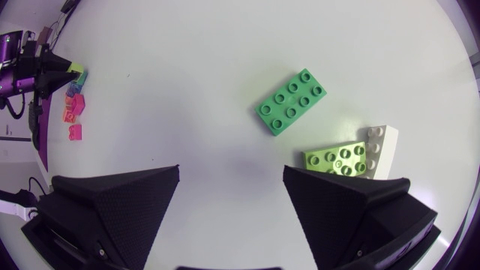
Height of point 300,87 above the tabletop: 0.018 m
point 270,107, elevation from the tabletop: 0.022 m
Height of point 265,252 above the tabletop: 0.000 m
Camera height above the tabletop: 0.167 m
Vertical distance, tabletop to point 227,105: 0.000 m
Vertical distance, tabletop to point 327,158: 0.022 m
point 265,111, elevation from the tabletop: 0.019 m
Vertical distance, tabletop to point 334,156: 0.020 m
